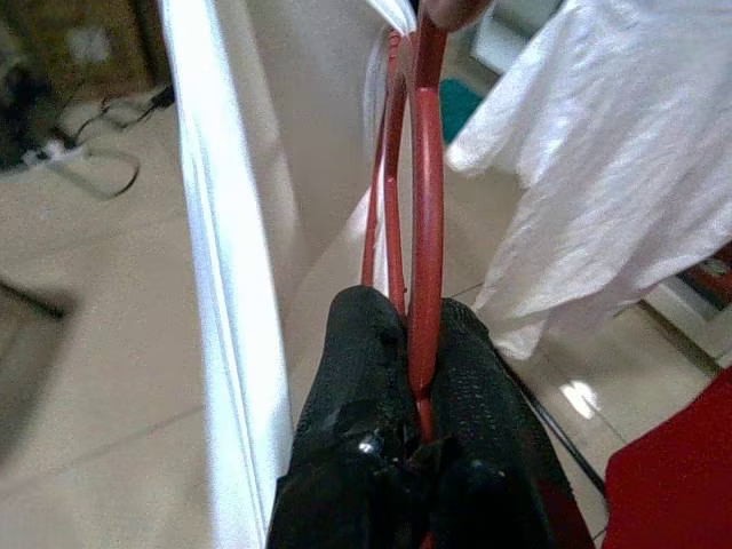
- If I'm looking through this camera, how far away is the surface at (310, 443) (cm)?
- Roughly 6.2 centimeters.
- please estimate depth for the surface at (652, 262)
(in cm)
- Roughly 64.3 centimeters.
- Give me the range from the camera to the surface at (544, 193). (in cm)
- Roughly 56.4 centimeters.
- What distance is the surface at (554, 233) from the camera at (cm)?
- Roughly 61.4 centimeters.
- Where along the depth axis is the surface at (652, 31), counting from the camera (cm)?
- Roughly 44.7 centimeters.
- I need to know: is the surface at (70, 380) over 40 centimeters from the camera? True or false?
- True.
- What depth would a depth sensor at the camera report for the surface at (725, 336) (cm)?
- Roughly 99.6 centimeters.
